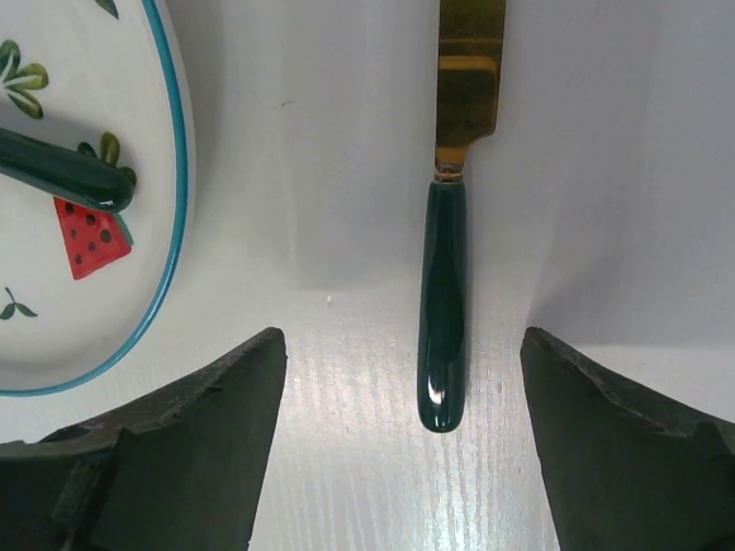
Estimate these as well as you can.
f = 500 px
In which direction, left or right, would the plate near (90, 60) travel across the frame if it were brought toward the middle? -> right
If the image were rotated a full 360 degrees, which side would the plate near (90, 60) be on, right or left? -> left
